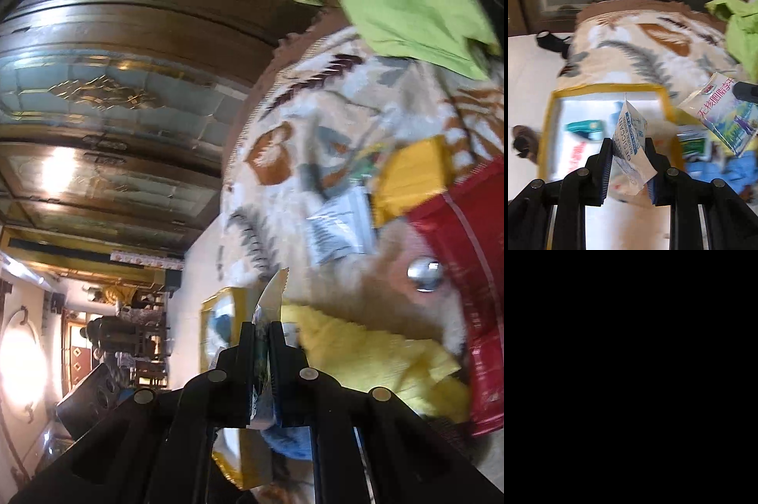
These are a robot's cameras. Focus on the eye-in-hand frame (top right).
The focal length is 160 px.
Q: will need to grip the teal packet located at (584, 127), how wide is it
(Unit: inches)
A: about 1.1 inches
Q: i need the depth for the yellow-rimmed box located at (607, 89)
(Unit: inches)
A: about 9.5 inches
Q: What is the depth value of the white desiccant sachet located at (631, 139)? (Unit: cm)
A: about 9.3 centimetres
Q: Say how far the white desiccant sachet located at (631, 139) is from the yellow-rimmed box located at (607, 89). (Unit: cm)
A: about 15.7 centimetres
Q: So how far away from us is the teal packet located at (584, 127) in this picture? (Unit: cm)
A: about 22.2 centimetres
